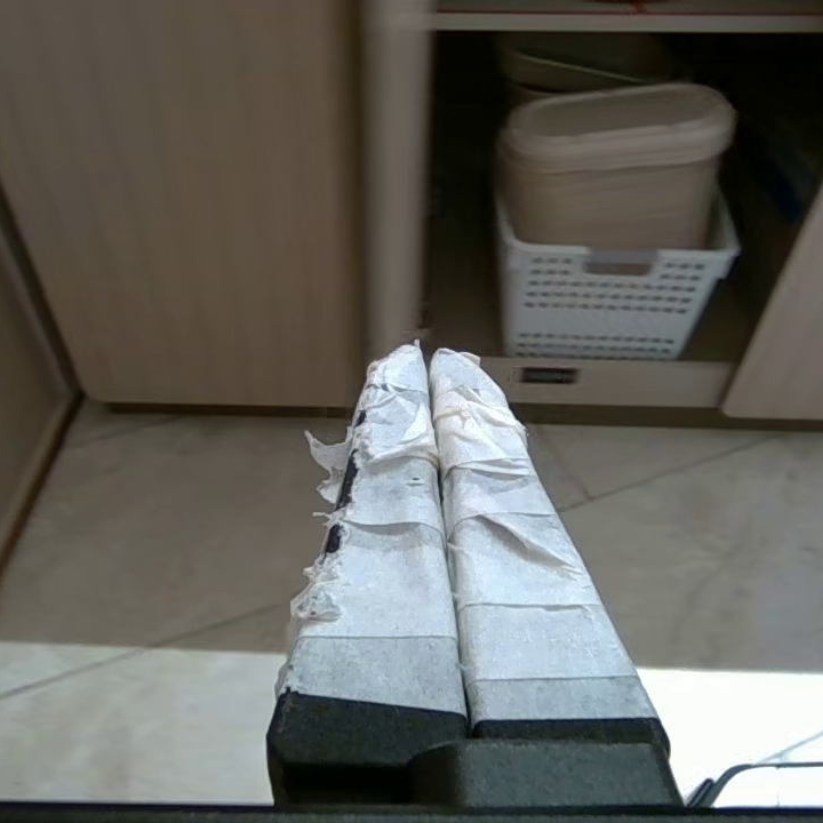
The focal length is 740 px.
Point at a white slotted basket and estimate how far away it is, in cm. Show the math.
Pixel: (599, 304)
Edges: (501, 279), (722, 278)
Size in pixels = √((722 - 501)² + (279 - 278)²) = 221 px
True size ≈ 25.0 cm
Distance from the camera = focal length · true size / size in pixels = 740 · 25.0 / 221 = 83.7 cm
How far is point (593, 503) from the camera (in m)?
0.926
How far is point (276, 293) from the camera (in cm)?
85.8
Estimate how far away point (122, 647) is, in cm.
80.2
